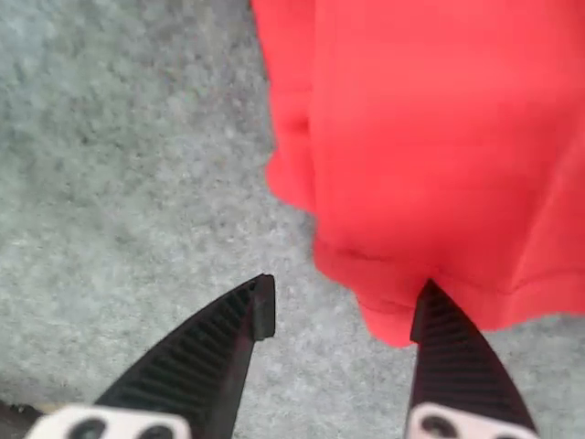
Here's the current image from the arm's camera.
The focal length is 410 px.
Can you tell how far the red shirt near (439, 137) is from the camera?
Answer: ~10.8 cm
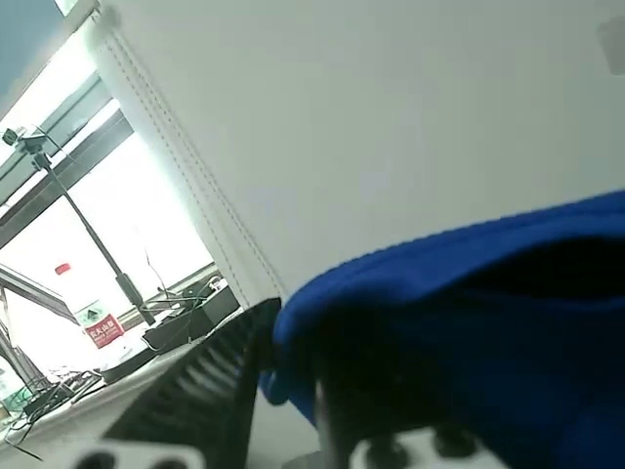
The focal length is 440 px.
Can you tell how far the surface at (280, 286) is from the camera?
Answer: ~70.2 cm
